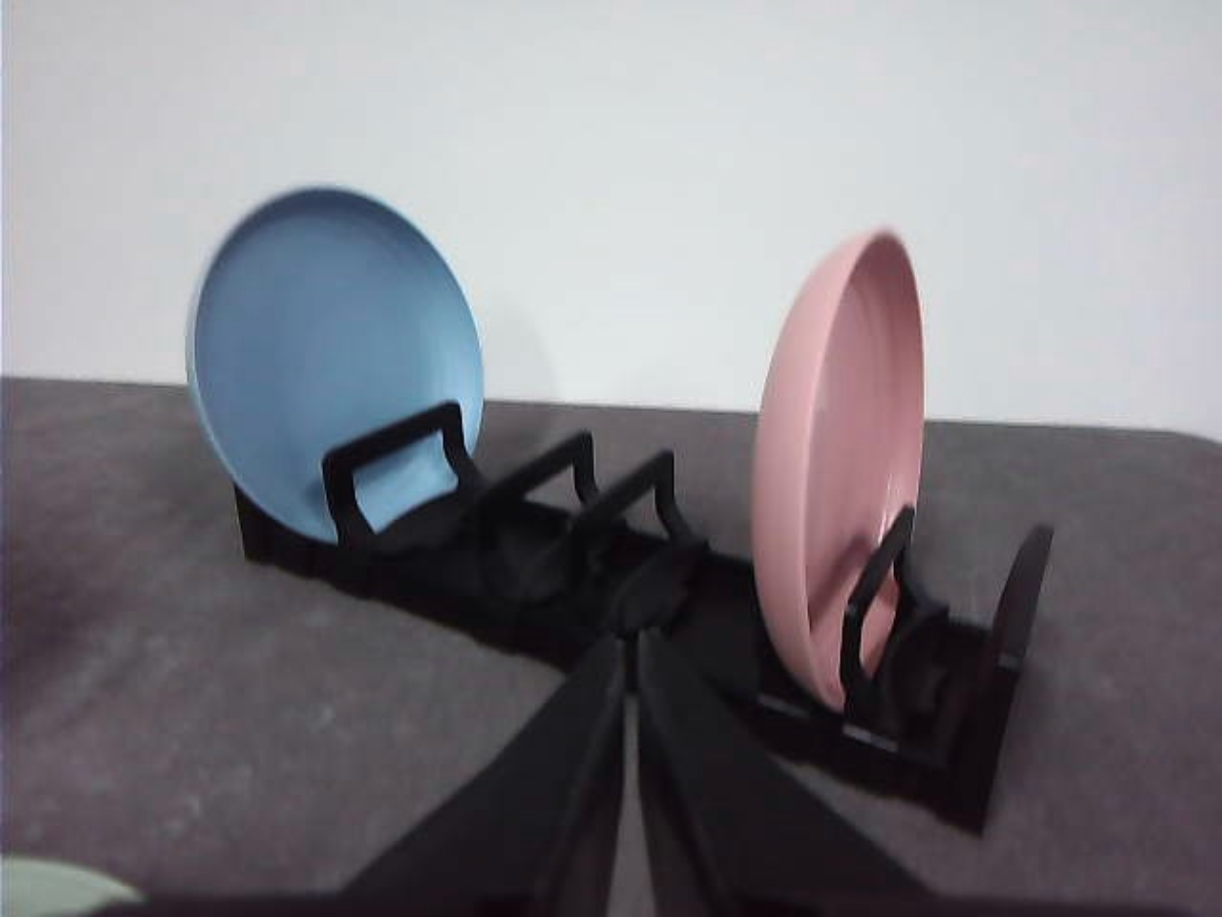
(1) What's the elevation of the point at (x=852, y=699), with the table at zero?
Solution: approximately 1.3 in
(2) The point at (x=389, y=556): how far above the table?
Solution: approximately 0.8 in
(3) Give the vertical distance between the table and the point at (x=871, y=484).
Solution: approximately 2.8 in
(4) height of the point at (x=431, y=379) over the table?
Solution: approximately 3.1 in
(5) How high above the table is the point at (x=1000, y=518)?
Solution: approximately 0.0 in
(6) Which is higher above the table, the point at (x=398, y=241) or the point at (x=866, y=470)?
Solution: the point at (x=398, y=241)
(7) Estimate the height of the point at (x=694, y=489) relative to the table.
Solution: approximately 0.0 in
